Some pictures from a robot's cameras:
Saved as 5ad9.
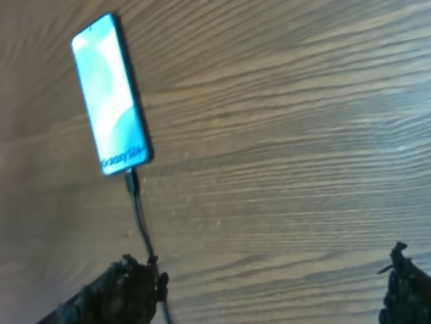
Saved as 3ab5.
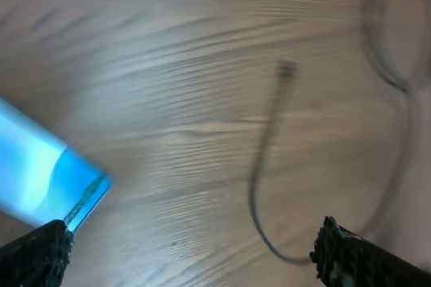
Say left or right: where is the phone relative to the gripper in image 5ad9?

Left.

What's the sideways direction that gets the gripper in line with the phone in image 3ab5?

Left.

